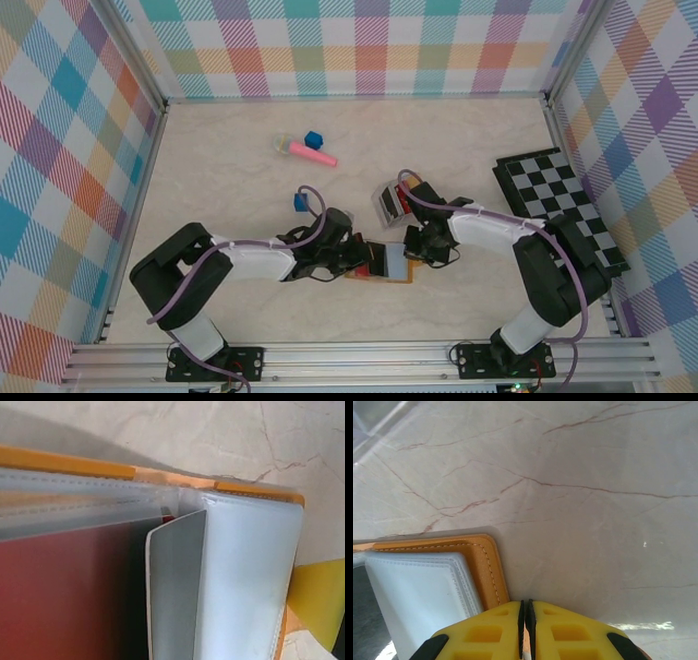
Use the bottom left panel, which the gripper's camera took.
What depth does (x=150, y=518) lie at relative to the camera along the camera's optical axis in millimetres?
111

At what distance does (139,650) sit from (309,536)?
0.361 feet

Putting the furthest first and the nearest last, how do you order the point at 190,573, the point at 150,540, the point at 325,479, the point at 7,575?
the point at 325,479 > the point at 190,573 > the point at 150,540 > the point at 7,575

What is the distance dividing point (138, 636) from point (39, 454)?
54 mm

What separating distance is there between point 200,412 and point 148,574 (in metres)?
0.053

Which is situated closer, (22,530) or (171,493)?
(22,530)

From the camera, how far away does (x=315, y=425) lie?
0.176m

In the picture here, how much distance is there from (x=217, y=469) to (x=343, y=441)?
0.314 ft

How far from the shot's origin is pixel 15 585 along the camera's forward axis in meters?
0.082

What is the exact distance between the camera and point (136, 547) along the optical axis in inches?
4.22

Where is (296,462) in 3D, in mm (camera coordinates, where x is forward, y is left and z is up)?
(170, -49, 27)

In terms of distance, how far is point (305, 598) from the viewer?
16.2 centimetres

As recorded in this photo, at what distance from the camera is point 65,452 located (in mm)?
93

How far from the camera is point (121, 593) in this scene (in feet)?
0.342

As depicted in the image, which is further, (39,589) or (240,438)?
(240,438)

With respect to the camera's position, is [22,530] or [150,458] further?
[150,458]

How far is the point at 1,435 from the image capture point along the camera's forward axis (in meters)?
0.082

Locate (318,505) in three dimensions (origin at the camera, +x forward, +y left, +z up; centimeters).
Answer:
(19.1, -6.6, 1.1)

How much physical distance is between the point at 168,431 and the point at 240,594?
63 mm

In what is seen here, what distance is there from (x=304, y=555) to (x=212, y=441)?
8.6 centimetres

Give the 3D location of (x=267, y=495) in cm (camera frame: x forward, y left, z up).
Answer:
(15.8, -3.5, 1.3)

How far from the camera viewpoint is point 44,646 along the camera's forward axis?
0.089 metres

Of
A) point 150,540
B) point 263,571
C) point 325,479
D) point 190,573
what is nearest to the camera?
point 150,540
